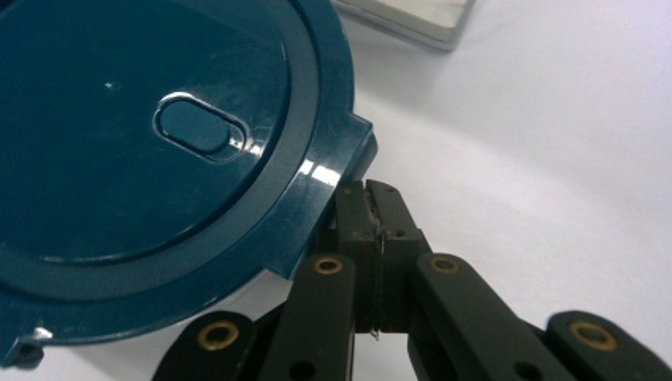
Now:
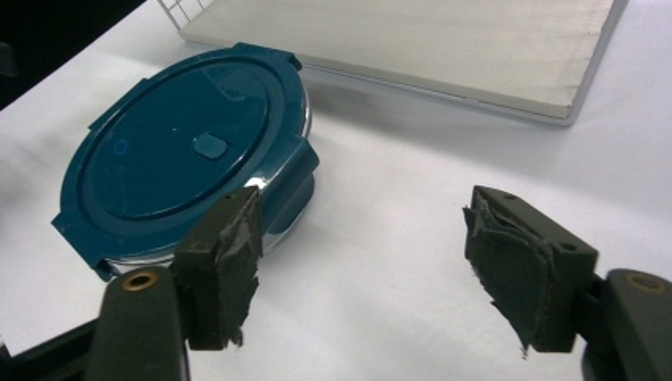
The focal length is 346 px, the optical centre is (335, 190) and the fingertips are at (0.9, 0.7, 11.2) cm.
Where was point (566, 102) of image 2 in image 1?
[450, 23]
